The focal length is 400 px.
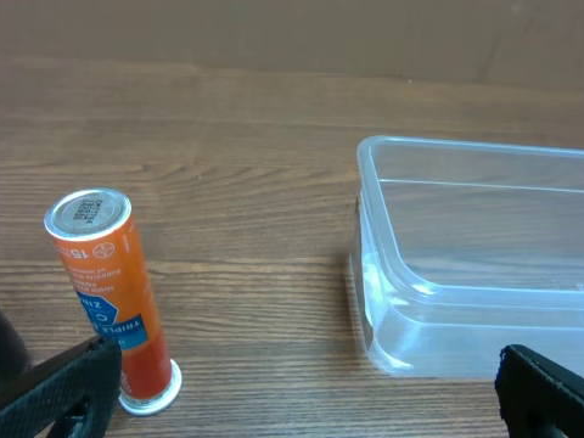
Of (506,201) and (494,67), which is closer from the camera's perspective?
(506,201)

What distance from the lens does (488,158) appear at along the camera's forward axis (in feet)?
0.868

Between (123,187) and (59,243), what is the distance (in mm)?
237

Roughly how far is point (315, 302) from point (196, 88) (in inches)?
13.89

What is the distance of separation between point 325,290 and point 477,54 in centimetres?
48.9

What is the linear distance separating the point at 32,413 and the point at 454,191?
27.2cm

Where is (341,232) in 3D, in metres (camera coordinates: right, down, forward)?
(0.042, 0.012, 0.336)

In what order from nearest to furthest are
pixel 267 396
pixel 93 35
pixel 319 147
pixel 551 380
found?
1. pixel 551 380
2. pixel 267 396
3. pixel 319 147
4. pixel 93 35

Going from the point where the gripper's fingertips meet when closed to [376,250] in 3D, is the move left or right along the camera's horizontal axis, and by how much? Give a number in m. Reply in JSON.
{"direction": "right", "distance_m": 0.040}

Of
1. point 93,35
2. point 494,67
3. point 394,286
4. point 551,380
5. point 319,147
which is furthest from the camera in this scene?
point 494,67

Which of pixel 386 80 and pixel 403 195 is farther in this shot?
pixel 386 80

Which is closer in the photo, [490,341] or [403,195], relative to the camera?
[490,341]

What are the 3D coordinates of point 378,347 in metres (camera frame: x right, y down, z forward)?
(0.051, 0.075, 0.228)

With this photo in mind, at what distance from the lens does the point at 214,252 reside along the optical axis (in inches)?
12.18

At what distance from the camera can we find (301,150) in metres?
0.426

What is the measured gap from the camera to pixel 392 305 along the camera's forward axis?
18.7 centimetres

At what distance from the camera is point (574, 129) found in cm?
52.2

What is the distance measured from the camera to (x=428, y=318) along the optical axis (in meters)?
0.191

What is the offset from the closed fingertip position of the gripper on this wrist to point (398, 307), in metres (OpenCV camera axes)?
(0.048, 0.008, 0.091)

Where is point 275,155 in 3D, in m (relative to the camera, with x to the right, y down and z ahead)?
(-0.017, -0.067, 0.416)

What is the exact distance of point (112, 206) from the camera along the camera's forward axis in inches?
5.50

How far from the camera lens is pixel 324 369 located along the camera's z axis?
245 mm

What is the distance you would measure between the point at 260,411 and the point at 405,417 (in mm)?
84

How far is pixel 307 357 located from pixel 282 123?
0.967 ft

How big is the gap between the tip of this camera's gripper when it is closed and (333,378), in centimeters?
16.1

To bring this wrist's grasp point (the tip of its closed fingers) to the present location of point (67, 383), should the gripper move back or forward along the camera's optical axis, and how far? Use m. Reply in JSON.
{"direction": "back", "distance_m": 0.018}

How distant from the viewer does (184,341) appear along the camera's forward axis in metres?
0.252
